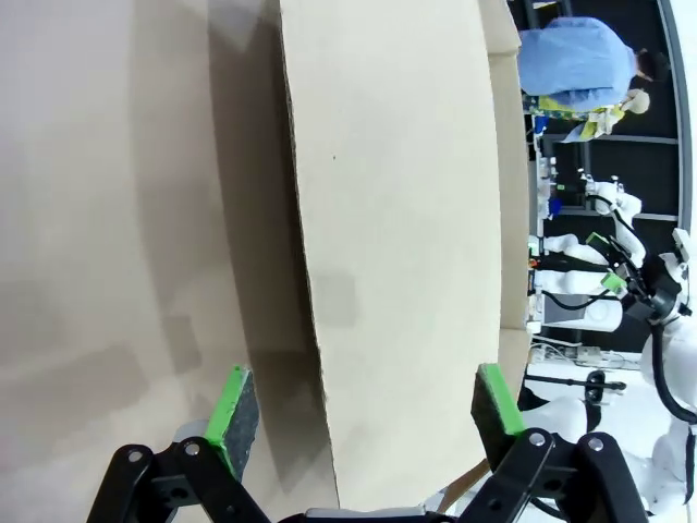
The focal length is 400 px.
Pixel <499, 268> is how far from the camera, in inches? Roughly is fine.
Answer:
Pixel <499, 268> appears at a camera distance of 9 in.
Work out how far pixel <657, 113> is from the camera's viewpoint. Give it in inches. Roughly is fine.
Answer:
Measured from the camera, pixel <657, 113> is 119 in away.
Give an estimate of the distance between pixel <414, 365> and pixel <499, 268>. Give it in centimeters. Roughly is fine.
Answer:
A straight line from pixel <414, 365> to pixel <499, 268> would be 8 cm long.
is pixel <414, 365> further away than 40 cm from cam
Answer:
no
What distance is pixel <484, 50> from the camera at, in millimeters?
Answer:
In this image, the depth of pixel <484, 50> is roughly 194 mm.
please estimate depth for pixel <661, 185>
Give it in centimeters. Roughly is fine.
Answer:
From where the picture was taken, pixel <661, 185> is about 321 cm away.
